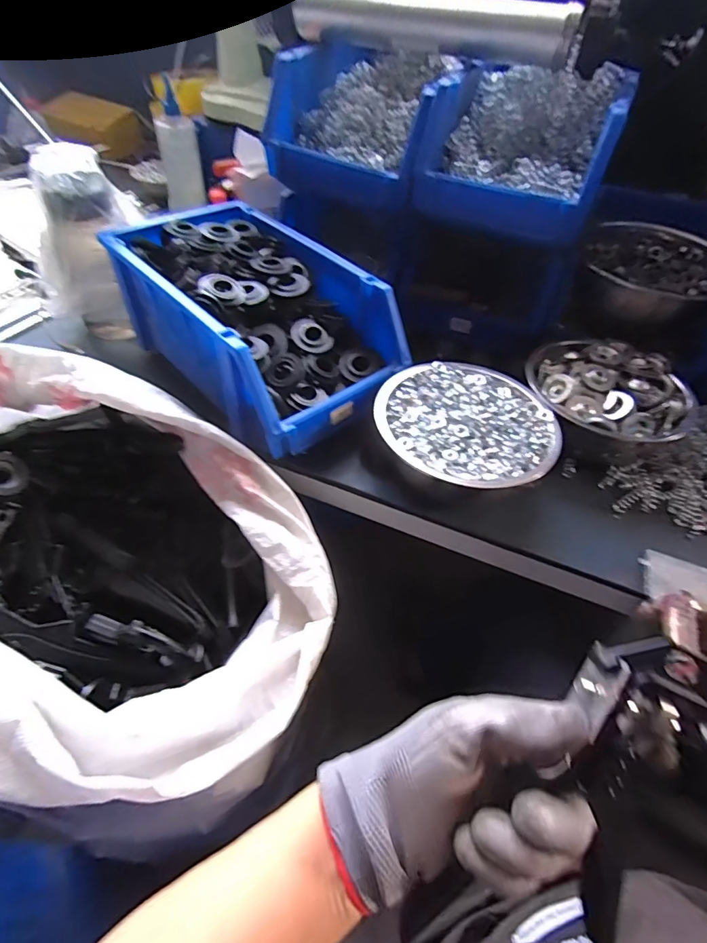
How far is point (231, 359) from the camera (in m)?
0.49
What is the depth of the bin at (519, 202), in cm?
56.5
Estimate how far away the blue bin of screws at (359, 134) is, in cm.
59.7
